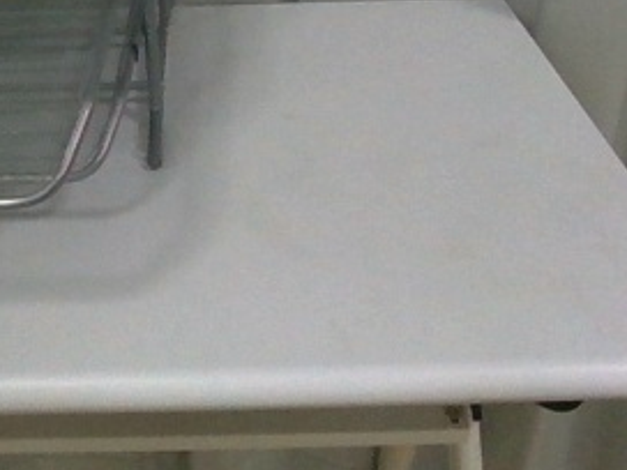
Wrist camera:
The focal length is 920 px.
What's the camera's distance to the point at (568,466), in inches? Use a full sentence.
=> Seen from the camera, the point at (568,466) lies at a depth of 47.7 inches.
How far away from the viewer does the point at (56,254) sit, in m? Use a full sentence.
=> The point at (56,254) lies at roughly 0.533 metres from the camera.
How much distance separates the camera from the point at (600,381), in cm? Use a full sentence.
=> Looking through the camera, the point at (600,381) is about 48.6 centimetres away.
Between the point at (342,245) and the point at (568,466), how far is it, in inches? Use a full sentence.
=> The estimated distance from the point at (342,245) to the point at (568,466) is 30.3 inches.
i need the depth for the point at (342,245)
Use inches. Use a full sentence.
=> Seen from the camera, the point at (342,245) lies at a depth of 21.9 inches.
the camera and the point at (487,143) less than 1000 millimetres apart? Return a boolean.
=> true
